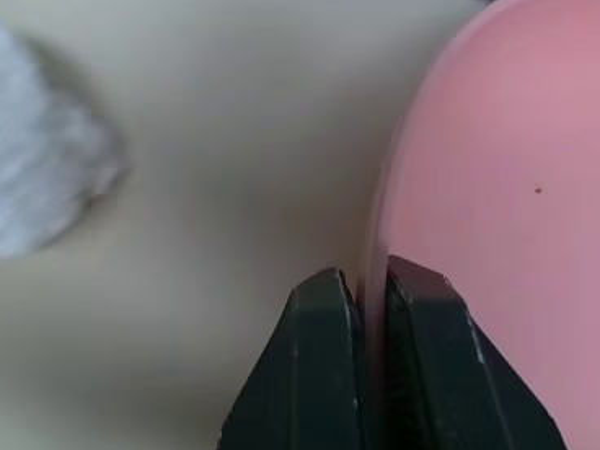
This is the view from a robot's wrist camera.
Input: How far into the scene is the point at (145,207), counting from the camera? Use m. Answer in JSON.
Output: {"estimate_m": 0.137}
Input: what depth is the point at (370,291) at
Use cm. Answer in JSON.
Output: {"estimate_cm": 8.5}
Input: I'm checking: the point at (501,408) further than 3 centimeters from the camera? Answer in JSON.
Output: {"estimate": true}
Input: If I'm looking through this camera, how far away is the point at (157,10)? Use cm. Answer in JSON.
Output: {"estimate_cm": 16.0}
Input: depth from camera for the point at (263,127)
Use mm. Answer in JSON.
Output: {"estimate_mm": 153}
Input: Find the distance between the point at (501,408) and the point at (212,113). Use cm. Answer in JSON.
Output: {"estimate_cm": 10.6}
